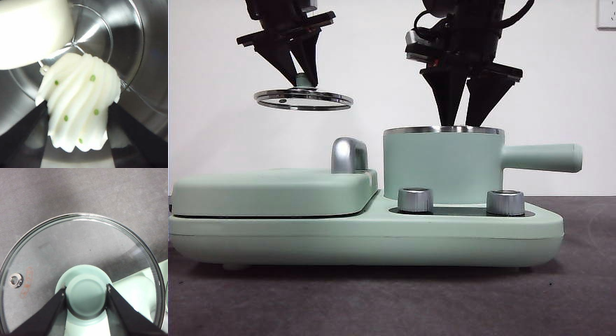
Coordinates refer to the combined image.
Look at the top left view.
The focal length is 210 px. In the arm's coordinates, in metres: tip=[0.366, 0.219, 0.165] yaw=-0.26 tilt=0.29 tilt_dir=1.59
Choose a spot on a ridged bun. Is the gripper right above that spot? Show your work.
Ridged bun: pixel (79, 103)
Where the gripper would land: (78, 106)
Offset right in the image ≈ 0.002 m
Offset up in the image ≈ 0.008 m
Image right, in the arm's axes = (cos(yaw), sin(yaw)) = (cos(-0.26), sin(-0.26)) = (0.966, -0.257)
Image up, in the arm's axes = (-sin(yaw), cos(yaw)) = (0.257, 0.966)
Move = offset right × image right + offset up × image up = 0.002 × (0.966, -0.257) + 0.008 × (0.257, 0.966) = (0.004, 0.007) m
New position = tip + move = (0.366, 0.219) + (0.004, 0.007) = (0.370, 0.226) m
Length of the move = √(0.004² + 0.007²) = 0.008 m
Lined up (within 0.02 m)? 0.008 < 0.02, so yes
